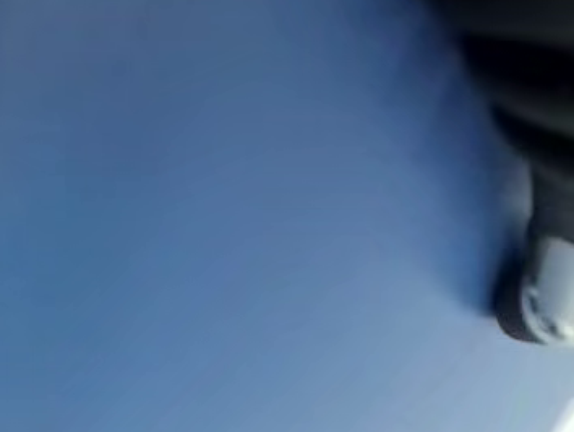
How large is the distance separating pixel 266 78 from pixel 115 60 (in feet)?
0.064

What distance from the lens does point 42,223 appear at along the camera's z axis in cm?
5.9

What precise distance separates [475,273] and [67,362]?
80mm

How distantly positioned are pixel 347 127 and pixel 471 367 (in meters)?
0.071

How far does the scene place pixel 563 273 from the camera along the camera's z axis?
0.101 m

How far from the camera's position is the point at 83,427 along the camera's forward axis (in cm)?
7.0

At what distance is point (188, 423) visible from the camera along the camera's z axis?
7.9 cm

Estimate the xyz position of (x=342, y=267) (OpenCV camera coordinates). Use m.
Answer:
(0.009, 0.009, 0.086)

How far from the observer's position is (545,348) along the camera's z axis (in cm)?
13.3

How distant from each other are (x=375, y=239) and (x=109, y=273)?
1.75 inches

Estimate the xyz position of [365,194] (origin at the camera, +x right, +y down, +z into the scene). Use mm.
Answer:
(13, -3, 83)

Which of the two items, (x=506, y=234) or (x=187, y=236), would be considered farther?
(x=506, y=234)

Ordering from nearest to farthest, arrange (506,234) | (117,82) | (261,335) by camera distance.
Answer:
1. (117,82)
2. (261,335)
3. (506,234)

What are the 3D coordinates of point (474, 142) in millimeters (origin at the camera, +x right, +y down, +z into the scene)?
(33, -13, 93)

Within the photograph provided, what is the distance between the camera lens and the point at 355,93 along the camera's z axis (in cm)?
7.6

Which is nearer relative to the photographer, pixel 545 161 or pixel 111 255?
pixel 111 255

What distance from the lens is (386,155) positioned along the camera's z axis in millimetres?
83

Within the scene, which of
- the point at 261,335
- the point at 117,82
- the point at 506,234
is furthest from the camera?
the point at 506,234

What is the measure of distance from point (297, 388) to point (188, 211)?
0.041 meters

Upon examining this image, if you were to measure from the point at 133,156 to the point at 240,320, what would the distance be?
0.101 feet

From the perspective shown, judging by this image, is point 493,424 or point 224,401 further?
point 493,424

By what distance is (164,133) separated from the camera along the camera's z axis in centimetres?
6.3

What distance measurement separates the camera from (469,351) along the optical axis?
11.3cm
